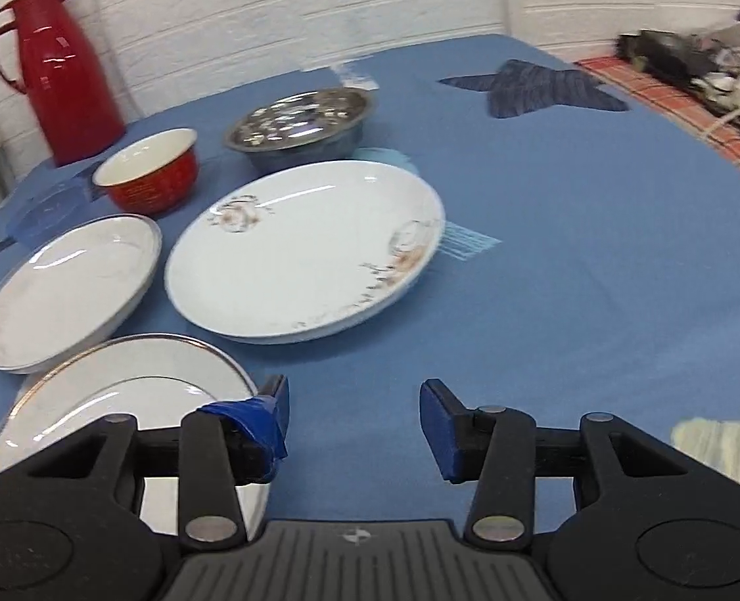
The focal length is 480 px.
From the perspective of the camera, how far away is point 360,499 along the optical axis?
0.198m

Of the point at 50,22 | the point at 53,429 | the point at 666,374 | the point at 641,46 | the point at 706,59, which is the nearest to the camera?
the point at 666,374

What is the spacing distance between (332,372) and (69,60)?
667 millimetres

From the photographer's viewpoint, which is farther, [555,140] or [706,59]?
[706,59]

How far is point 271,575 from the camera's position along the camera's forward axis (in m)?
0.050

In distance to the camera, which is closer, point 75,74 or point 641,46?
point 75,74

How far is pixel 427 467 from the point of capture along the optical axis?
8.02 inches

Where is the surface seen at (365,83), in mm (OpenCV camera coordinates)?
(-6, -291, 612)

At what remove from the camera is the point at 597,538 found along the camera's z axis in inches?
2.09

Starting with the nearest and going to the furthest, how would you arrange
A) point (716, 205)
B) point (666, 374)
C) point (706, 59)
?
point (666, 374) < point (716, 205) < point (706, 59)

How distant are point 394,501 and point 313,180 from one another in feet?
0.823

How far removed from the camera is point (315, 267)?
0.317 m

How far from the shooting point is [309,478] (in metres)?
0.209

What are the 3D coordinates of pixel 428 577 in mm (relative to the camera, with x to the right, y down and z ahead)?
(7, 33, 51)

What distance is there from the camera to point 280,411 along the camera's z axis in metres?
0.111

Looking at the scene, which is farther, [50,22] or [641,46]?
[641,46]

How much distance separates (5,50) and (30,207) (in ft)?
1.451

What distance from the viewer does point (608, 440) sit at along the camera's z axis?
0.261ft

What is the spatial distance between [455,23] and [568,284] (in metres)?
0.651

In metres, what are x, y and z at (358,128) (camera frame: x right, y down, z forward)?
(-0.010, -0.147, 0.402)

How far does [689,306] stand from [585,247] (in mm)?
80

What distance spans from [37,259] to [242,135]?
0.228 m

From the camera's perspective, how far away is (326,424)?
23.1 cm
